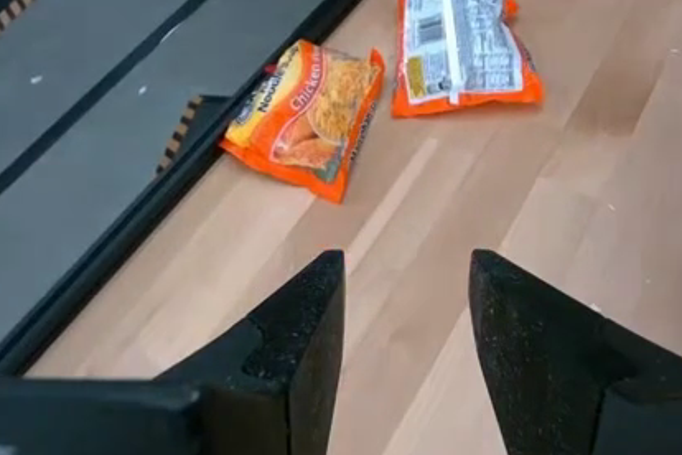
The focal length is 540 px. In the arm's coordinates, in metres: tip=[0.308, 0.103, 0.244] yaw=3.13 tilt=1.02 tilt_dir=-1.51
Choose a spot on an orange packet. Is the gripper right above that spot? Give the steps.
Orange packet: pixel (294, 137)
Spot straight below the gripper: below the image
Error right in the image ≈ -0.083 m
Error up in the image ≈ 0.231 m
Image right, in the arm's axes = (cos(yaw), sin(yaw)) = (cos(3.13), sin(3.13)) = (-1.000, 0.012)
Image up, in the arm's axes = (-sin(yaw), cos(yaw)) = (-0.012, -1.000)
Move = error right * image right + error up * image up = -0.083 * (-1.000, 0.012) + 0.231 * (-0.012, -1.000) = (0.080, -0.232) m
Target = tip + move = (0.308, 0.103) + (0.080, -0.232) = (0.388, -0.129) m
Distance to move = sqrt(0.080^2 + (-0.232)^2) = 0.245 m
Lined up (within 0.02 m)? 0.245 >= 0.02, so no
